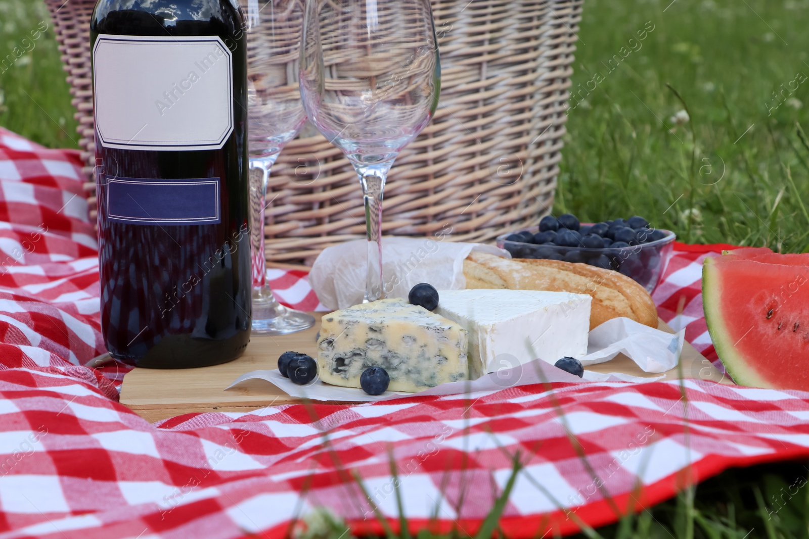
Question: What's the minimum gripper opening that fits around the glass stem @ (x=258, y=222)? I need it in millimetres. Answer in a sentence.
Answer: To fit around the glass stem @ (x=258, y=222), the fingers should spread 8 millimetres.

Question: Who's farther from the camera here, the glass bowl of blueberries or the wax paper wrapping @ (x=527, y=373)? Answer in a sentence.
Answer: Comparing the glass bowl of blueberries with the wax paper wrapping @ (x=527, y=373), the object at greater depth is the glass bowl of blueberries.

Question: real length of the glass bowl of blueberries? I need it in millimetres. Answer in a sentence.
Answer: Tip to tip, the glass bowl of blueberries measures about 107 millimetres.

Question: The glass stem @ (x=258, y=222) — how long is it? I need it in millimetres. Answer in a sentence.
Answer: The longest measurement of the glass stem @ (x=258, y=222) is around 84 millimetres.

